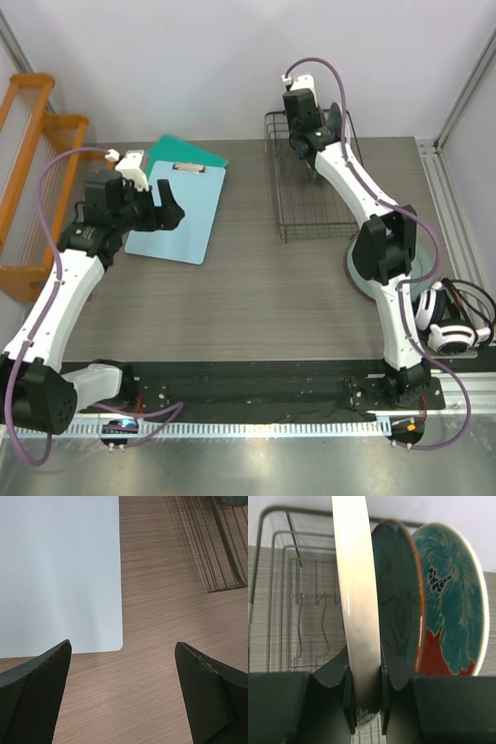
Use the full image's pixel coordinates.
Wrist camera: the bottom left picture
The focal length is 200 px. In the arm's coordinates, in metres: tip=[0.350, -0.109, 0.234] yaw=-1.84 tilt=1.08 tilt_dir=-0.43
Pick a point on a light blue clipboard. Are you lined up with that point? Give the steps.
Light blue clipboard: pixel (48, 572)
Where the gripper would land if it went straight down: (92, 651)
Offset right in the picture ≈ -0.076 m
Offset up in the picture ≈ 0.127 m
Picture right, in the arm's axes = (cos(yaw), sin(yaw)) = (cos(-1.84), sin(-1.84)) = (-0.266, -0.964)
Picture up, in the arm's axes = (-sin(yaw), cos(yaw)) = (0.964, -0.266)
Move = offset right × picture right + offset up × picture up = -0.076 × (-0.266, -0.964) + 0.127 × (0.964, -0.266) = (0.143, 0.039) m
New position = tip + move = (0.350, -0.109) + (0.143, 0.039) = (0.493, -0.070) m
Length of the move = √(0.143² + 0.039²) = 0.148 m
Lined up (within 0.02 m)? 0.148 ≥ 0.02, so no
